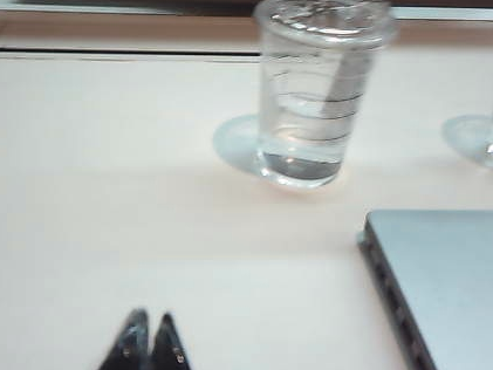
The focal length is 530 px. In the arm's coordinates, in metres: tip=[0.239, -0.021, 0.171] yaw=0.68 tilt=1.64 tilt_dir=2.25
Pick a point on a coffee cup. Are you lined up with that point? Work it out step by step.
Coffee cup: at (320, 89)
Going straight down, the gripper lands: below the image
Gap right in the image ≈ 0.086 m
Gap up in the image ≈ 0.259 m
Image right, in the arm's axes = (cos(yaw), sin(yaw)) = (cos(0.68), sin(0.68)) = (0.778, 0.629)
Image up, in the arm's axes = (-sin(yaw), cos(yaw)) = (-0.629, 0.778)
Move = gap right * image right + gap up * image up = 0.086 * (0.778, 0.629) + 0.259 * (-0.629, 0.778) = (-0.096, 0.256) m
Goal = tip + move = (0.239, -0.021) + (-0.096, 0.256) = (0.143, 0.235) m
Length of the move = sqrt((-0.096)^2 + 0.256^2) = 0.273 m
Lined up (within 0.02 m)? 0.273 >= 0.02, so no
